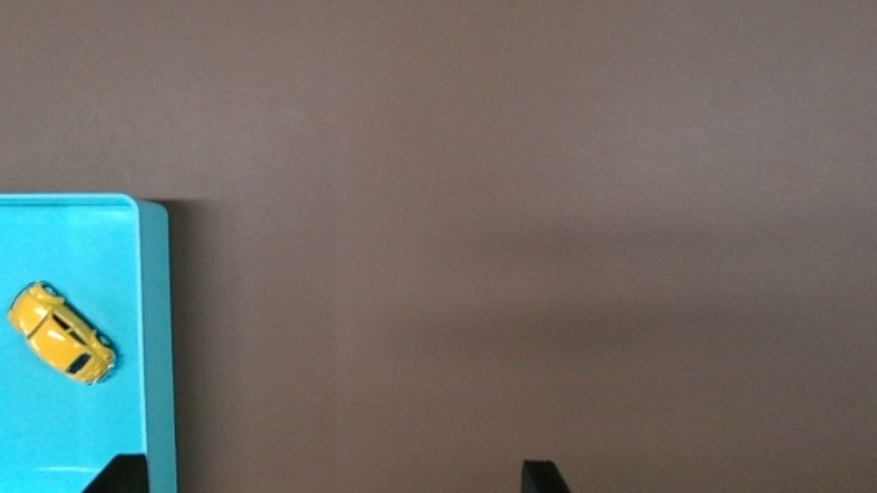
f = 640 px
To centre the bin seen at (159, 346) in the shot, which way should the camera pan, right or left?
Left.

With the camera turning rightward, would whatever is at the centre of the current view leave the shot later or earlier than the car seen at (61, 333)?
Later.

